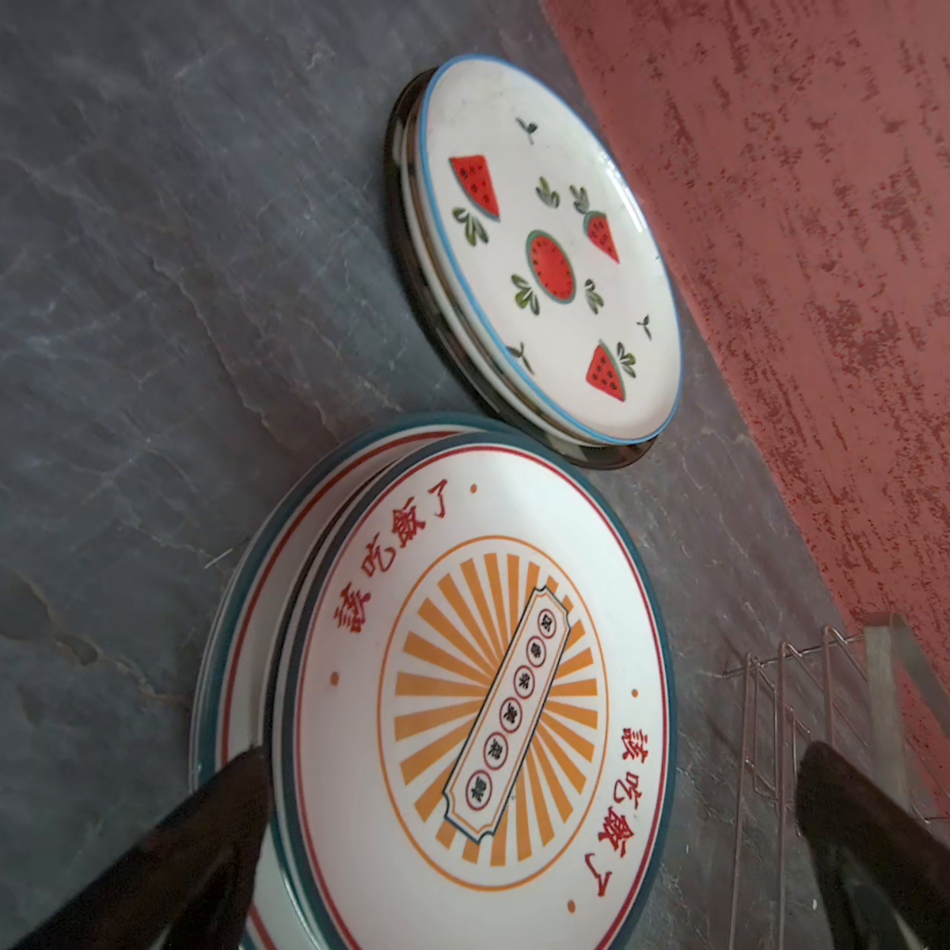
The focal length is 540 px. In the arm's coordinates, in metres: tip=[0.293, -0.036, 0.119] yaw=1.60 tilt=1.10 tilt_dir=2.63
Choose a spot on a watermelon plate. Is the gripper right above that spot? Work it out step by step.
Watermelon plate: pixel (549, 246)
Spot straight below the gripper: (325, 760)
Error right in the picture ≈ 0.096 m
Error up in the picture ≈ 0.234 m
Picture right, in the arm's axes = (cos(yaw), sin(yaw)) = (cos(1.60), sin(1.60)) = (-0.029, 1.000)
Picture up, in the arm's axes = (-sin(yaw), cos(yaw)) = (-1.000, -0.029)
Move = error right × picture right + error up × picture up = 0.096 × (-0.029, 1.000) + 0.234 × (-1.000, -0.029) = (-0.237, 0.089) m
New position = tip + move = (0.293, -0.036) + (-0.237, 0.089) = (0.056, 0.053) m
Length of the move = √((-0.237)² + 0.089²) = 0.253 m
Lined up (within 0.02 m)? 0.253 ≥ 0.02, so no
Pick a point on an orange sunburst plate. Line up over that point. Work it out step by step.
Orange sunburst plate: pixel (478, 698)
Spot straight below the gripper: (325, 760)
Error right in the picture ≈ 0.058 m
Error up in the picture ≈ 0.015 m
Picture right, in the arm's axes = (cos(yaw), sin(yaw)) = (cos(1.60), sin(1.60)) = (-0.029, 1.000)
Picture up, in the arm's axes = (-sin(yaw), cos(yaw)) = (-1.000, -0.029)
Move = error right × picture right + error up × picture up = 0.058 × (-0.029, 1.000) + 0.015 × (-1.000, -0.029) = (-0.017, 0.058) m
New position = tip + move = (0.293, -0.036) + (-0.017, 0.058) = (0.276, 0.022) m
Length of the move = √((-0.017)² + 0.058²) = 0.060 m
Already lined up (within 0.02 m)? 0.060 ≥ 0.02, so no
